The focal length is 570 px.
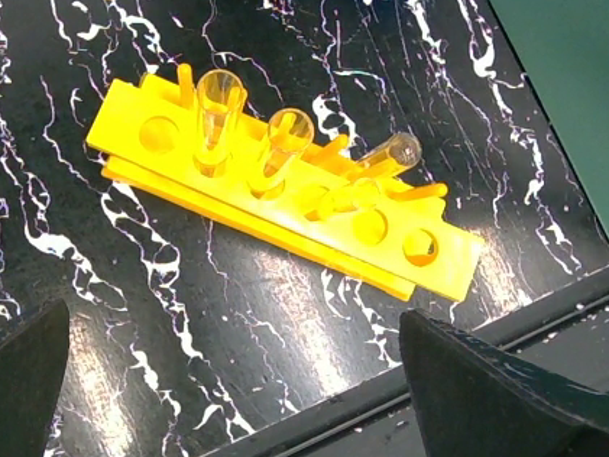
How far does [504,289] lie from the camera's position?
43.5 cm

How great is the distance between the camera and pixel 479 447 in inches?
4.14

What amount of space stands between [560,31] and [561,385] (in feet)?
1.429

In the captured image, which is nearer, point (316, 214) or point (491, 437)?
point (491, 437)

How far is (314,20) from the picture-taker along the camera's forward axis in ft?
1.388

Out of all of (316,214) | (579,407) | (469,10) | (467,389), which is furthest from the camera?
(469,10)

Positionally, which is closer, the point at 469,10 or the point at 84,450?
the point at 84,450

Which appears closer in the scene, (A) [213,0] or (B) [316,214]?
(B) [316,214]

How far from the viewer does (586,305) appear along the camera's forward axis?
45.0 cm

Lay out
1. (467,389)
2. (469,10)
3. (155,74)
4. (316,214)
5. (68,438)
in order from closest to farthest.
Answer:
1. (467,389)
2. (316,214)
3. (68,438)
4. (155,74)
5. (469,10)

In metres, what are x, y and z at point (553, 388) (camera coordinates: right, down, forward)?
(0.040, 0.026, 0.096)

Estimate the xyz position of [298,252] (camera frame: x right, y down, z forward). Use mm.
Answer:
(-5, 16, 385)

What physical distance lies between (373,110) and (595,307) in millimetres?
226

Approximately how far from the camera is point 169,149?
1.000ft

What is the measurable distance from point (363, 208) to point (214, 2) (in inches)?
7.98

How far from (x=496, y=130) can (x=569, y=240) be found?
0.100m

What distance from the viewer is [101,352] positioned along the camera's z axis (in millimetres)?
370

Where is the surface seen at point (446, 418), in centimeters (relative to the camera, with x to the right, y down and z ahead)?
(2.9, 4.0, 12.1)

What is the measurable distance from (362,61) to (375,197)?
15.1 centimetres

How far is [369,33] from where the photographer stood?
43.1 centimetres

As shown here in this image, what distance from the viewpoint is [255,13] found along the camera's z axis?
1.358 ft

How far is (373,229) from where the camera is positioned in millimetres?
326

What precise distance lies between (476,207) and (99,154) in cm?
27.8
